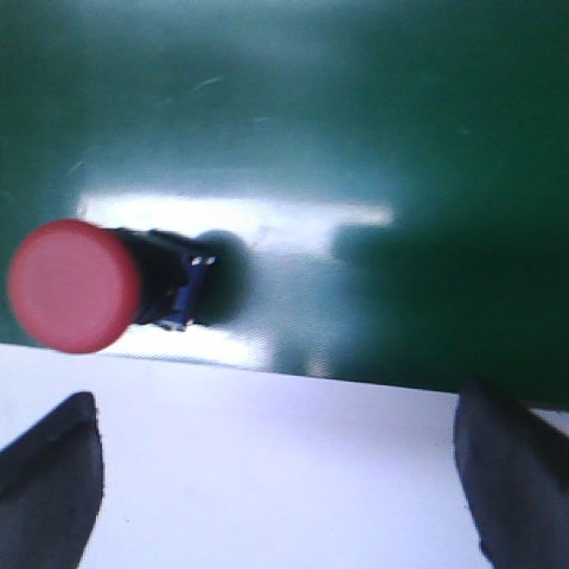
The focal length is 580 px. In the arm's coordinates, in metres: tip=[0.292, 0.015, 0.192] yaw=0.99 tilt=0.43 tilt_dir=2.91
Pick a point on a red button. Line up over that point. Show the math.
Red button: pixel (75, 285)
Where the gripper would land: (329, 365)
Error right in the picture ~ -0.045 m
Error up in the picture ~ 0.030 m
Picture right, in the arm's axes = (cos(yaw), sin(yaw)) = (cos(0.99), sin(0.99)) = (0.549, 0.836)
Picture up, in the arm's axes = (-sin(yaw), cos(yaw)) = (-0.836, 0.549)
Move = error right * picture right + error up * picture up = -0.045 * (0.549, 0.836) + 0.030 * (-0.836, 0.549) = (-0.050, -0.021) m
Target = tip + move = (0.292, 0.015) + (-0.050, -0.021) = (0.242, -0.006) m
Distance to move = sqrt((-0.050)**2 + (-0.021)**2) = 0.054 m
Already lined up (within 0.02 m)? 0.054 >= 0.02, so no
